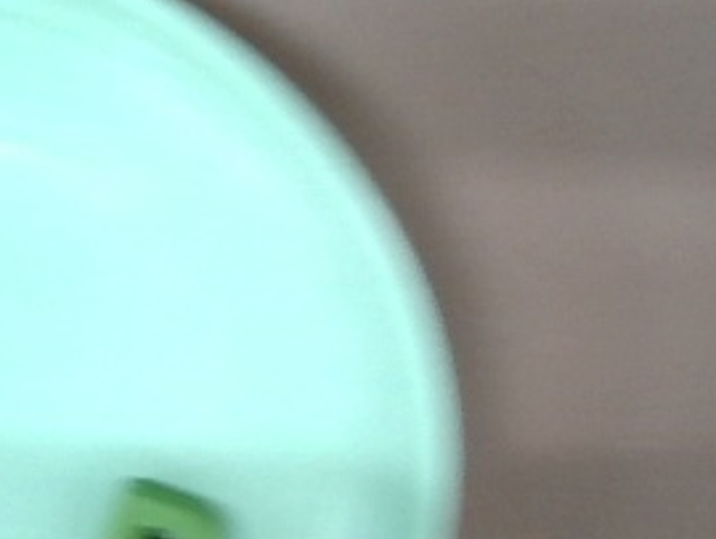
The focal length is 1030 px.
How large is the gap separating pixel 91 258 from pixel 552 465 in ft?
0.356

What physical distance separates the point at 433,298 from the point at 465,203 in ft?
0.069

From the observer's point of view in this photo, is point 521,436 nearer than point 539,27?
No

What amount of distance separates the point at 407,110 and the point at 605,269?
52 millimetres

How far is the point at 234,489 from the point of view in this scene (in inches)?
8.83

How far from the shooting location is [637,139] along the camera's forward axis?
206 mm

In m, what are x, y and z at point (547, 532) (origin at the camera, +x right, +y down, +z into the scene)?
(0.043, 0.060, 0.229)

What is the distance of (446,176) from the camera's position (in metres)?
0.210

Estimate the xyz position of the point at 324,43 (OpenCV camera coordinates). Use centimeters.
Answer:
(-0.6, -4.3, 20.5)

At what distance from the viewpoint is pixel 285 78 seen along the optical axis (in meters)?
0.207

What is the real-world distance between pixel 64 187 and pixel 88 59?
0.026 meters

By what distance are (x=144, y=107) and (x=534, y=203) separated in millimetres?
79

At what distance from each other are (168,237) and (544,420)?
0.089m

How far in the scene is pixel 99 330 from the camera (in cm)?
21.7

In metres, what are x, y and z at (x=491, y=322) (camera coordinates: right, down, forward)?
(0.028, 0.011, 0.217)

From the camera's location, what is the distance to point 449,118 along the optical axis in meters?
0.207

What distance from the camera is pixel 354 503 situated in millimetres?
219

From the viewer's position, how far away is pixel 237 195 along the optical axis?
0.676ft

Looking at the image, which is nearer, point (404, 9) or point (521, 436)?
point (404, 9)

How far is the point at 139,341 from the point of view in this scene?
217 mm
